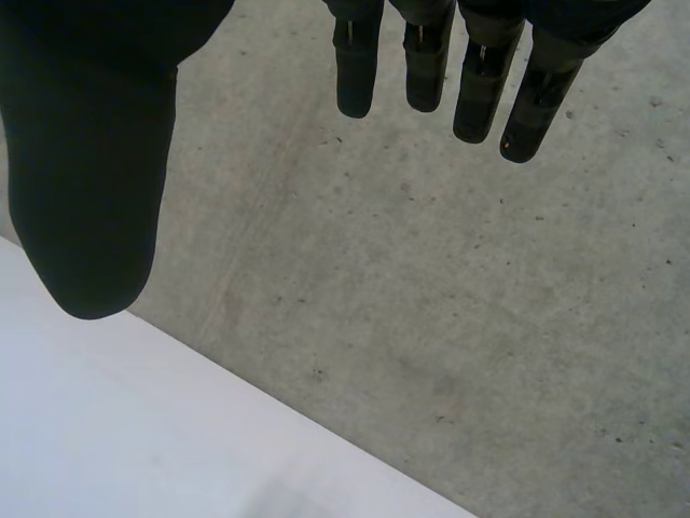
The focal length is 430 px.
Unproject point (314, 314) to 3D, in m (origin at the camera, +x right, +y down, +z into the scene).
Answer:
(-0.044, 0.096, 0.689)

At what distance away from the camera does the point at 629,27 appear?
58.4cm

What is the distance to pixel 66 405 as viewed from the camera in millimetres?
507

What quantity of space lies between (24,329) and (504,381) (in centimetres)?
69.4

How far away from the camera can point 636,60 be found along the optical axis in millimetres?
583

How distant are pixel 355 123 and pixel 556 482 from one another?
62.3cm

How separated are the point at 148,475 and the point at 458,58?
686 mm

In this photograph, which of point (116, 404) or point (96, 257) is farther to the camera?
point (116, 404)

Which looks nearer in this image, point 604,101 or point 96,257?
point 96,257

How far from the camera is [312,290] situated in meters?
0.688

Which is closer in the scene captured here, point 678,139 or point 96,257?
point 96,257

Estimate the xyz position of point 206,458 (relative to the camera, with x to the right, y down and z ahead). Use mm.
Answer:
(-172, 258, 538)

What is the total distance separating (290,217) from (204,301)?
21.0 centimetres

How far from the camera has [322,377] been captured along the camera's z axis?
2.266 feet

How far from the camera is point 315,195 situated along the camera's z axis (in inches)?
26.78

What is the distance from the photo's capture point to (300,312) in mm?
694

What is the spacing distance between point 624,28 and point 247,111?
565mm

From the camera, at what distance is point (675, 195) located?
581 mm

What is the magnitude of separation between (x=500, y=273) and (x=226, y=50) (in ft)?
1.856

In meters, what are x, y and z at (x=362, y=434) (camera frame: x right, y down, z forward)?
(0.035, 0.288, 0.682)

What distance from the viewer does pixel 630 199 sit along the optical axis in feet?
1.942
